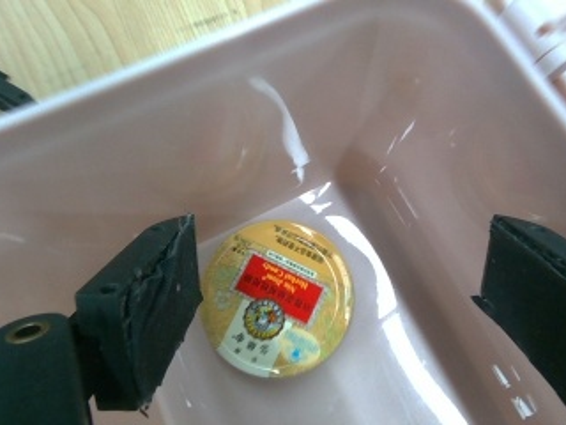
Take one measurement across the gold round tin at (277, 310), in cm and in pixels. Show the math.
Real size ≈ 6.7 cm
Edge pixels: (277, 222), (277, 376)
Apparent size = 376 - 222 = 154 px
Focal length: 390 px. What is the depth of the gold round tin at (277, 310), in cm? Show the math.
Depth = focal length · real size / apparent size = 390 · 6.7 / 154 = 17.0 cm
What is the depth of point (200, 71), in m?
0.099
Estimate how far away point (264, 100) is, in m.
0.122
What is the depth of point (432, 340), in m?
0.189
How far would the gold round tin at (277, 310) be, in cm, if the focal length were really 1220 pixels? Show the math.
Depth = focal length · real size / apparent size = 1220 · 6.7 / 154 = 53.1 cm
